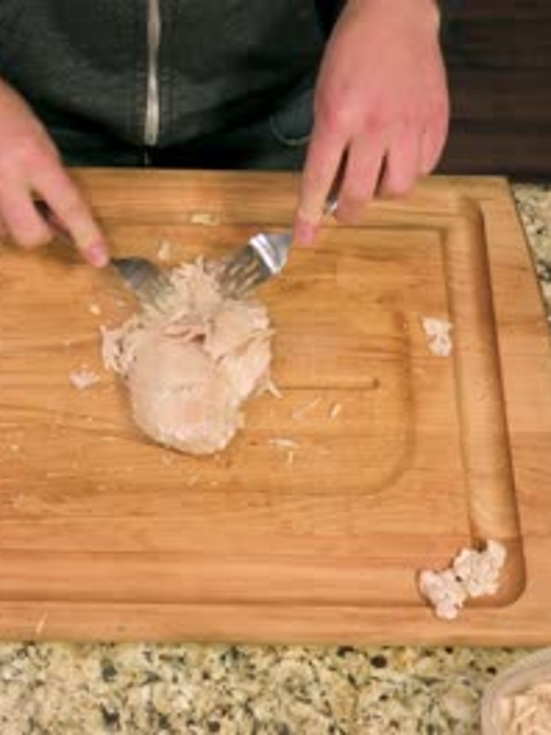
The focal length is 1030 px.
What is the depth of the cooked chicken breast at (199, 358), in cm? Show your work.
Edge pixels: (133, 422), (262, 304)
True size ≈ 18.1 cm
Apparent size = √((262 - 133)² + (422 - 304)²) = 175 px
Depth = focal length · true size / apparent size = 1030 · 18.1 / 175 = 106.5 cm
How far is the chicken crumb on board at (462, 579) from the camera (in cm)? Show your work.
Edge pixels: (421, 596), (506, 549)
True size ≈ 9.2 cm
Apparent size = √((506 - 421)² + (596 - 549)²) = 97 px
Depth = focal length · true size / apparent size = 1030 · 9.2 / 97 = 97.7 cm
